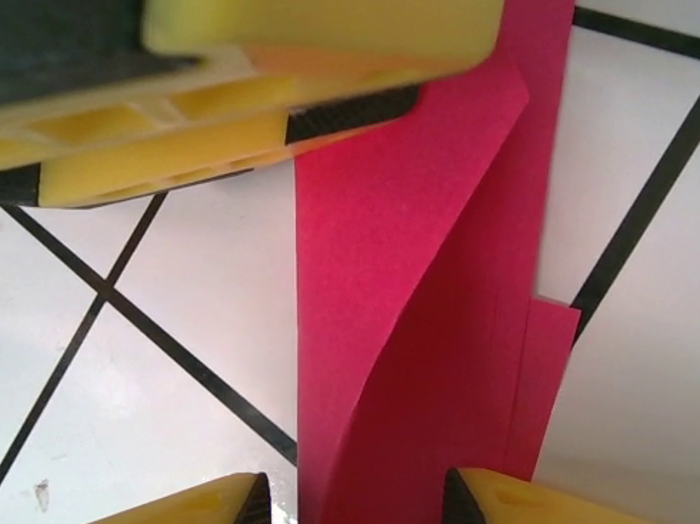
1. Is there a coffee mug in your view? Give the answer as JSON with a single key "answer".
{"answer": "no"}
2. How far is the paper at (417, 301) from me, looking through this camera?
3.9 inches
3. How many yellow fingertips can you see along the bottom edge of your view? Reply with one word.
Two
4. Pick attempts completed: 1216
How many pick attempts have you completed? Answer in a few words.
1216 pick attempts
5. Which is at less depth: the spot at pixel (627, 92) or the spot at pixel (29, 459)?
The spot at pixel (627, 92)
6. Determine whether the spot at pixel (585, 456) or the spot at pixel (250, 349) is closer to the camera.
The spot at pixel (585, 456)
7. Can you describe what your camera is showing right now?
Pink-red sheets that look like paper or thin card lie on a white tiled floor with dark grout lines, and one of them is curled or folded over. A yellow and black object covers the upper left of the view. Two yellow and black fingertips poke in along the bottom edge.
